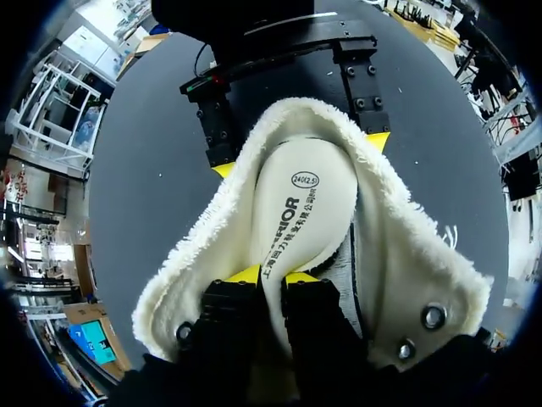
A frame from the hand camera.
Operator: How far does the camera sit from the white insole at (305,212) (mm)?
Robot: The white insole at (305,212) sits about 98 millimetres away.
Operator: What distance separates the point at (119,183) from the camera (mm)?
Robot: About 193 millimetres.
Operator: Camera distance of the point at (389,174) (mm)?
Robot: Looks like 66 millimetres.
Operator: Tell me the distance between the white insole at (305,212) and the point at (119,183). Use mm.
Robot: I get 264 millimetres.
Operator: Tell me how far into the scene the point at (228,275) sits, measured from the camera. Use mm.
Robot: 95 millimetres from the camera.
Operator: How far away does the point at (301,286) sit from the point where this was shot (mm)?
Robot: That's 76 millimetres.
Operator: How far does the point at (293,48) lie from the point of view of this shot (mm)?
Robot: Estimated at 81 millimetres.
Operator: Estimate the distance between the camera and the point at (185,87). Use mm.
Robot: The depth is 97 millimetres.
